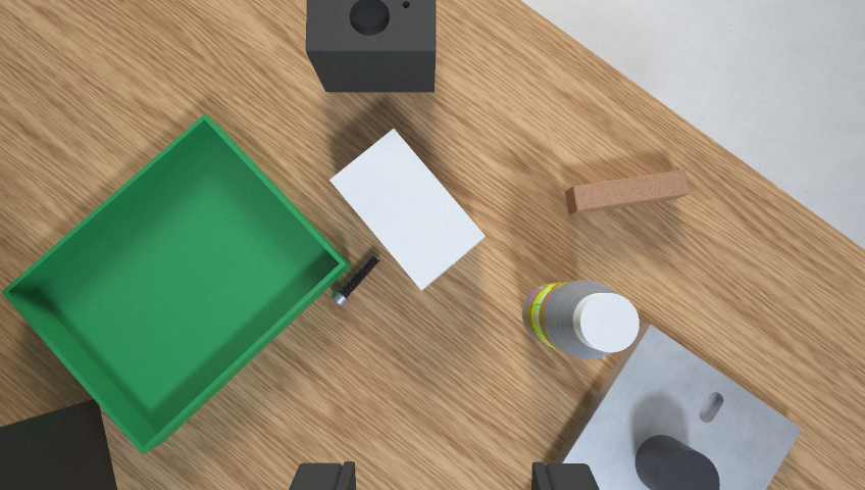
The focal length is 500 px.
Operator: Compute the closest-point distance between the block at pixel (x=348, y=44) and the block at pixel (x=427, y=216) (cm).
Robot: 4.3 cm
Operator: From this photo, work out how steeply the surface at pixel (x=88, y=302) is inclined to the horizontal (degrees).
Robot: 0°
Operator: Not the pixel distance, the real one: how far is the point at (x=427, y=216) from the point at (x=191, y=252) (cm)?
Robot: 17.9 cm
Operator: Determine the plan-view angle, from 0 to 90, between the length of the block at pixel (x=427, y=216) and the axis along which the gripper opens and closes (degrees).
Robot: 50°
